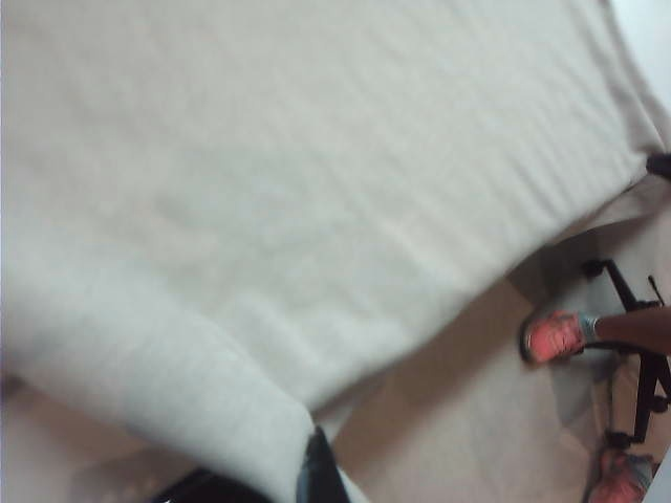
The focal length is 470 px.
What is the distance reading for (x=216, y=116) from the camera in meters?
0.154

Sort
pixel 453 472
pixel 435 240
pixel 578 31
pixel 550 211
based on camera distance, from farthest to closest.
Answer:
pixel 453 472, pixel 578 31, pixel 550 211, pixel 435 240

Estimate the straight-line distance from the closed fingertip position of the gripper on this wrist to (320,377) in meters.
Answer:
0.061

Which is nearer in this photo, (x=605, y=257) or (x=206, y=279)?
(x=206, y=279)

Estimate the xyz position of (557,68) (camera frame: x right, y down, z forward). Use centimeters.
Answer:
(14.3, -12.4, 32.3)

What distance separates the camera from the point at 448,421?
1138mm

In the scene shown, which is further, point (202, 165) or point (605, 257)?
point (605, 257)

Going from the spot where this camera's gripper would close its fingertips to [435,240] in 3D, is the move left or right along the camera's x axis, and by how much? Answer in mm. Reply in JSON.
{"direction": "right", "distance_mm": 49}

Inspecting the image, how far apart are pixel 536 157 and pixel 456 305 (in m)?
0.124

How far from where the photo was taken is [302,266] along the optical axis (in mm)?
161

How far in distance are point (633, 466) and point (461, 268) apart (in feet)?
5.194

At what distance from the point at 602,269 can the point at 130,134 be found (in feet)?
6.285

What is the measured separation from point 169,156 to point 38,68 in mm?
38

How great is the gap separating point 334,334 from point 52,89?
109mm

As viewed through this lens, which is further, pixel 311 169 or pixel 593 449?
pixel 593 449

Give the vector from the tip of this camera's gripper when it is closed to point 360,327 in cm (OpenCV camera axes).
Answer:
(1.5, -1.1, 7.6)

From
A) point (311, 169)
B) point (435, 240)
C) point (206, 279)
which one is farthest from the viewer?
point (435, 240)

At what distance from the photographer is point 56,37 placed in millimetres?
129

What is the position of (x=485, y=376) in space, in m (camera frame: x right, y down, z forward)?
(0.372, 0.326, 1.255)

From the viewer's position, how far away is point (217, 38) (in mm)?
161

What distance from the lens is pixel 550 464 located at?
1.333m

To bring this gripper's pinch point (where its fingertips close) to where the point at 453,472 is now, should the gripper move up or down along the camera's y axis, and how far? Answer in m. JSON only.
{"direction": "down", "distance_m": 0.471}

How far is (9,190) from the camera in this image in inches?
4.54

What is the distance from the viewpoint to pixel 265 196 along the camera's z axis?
0.521 feet

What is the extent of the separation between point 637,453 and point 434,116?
5.691ft

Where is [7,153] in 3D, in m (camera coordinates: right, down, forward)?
(-0.082, -0.024, 0.117)

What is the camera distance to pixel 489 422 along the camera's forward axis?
1220mm
